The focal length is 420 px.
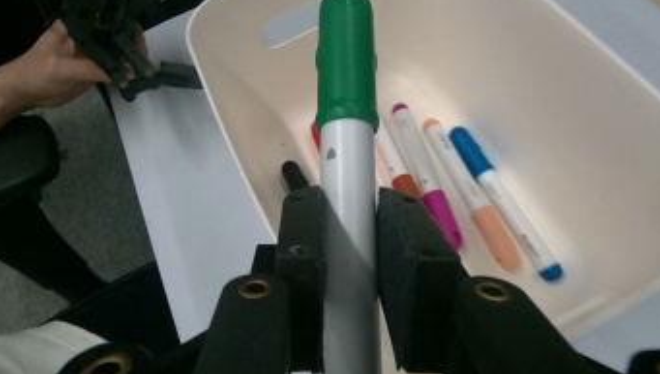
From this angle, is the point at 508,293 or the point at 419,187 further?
the point at 419,187

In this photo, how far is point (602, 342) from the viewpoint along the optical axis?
11.21 inches

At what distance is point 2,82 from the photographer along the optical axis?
356 millimetres

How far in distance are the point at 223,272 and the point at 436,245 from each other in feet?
0.933

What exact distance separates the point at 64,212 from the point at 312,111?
110.4cm

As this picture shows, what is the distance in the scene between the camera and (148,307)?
0.449m

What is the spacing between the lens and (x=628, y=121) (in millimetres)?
212

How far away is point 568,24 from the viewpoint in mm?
218

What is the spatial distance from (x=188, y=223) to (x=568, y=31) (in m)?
0.299

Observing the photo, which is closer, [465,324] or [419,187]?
[465,324]

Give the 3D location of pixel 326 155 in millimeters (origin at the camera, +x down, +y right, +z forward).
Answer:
(-8, -1, 109)

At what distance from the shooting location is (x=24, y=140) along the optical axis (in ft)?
1.255

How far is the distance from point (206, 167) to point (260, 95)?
0.292ft

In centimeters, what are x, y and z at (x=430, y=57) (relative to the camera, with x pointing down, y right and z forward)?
(-10.7, 8.3, 35.3)

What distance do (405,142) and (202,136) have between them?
19.0 cm

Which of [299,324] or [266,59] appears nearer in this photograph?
[299,324]

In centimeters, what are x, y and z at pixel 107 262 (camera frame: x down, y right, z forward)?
(20.2, -59.5, 108.8)

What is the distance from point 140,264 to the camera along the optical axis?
1.079 metres

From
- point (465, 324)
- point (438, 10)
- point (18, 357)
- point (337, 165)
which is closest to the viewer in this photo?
point (465, 324)

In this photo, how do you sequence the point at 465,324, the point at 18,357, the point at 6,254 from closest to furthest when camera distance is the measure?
1. the point at 465,324
2. the point at 18,357
3. the point at 6,254

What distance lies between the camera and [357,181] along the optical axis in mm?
101

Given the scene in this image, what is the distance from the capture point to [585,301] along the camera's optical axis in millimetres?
290

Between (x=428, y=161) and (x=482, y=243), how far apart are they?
73mm
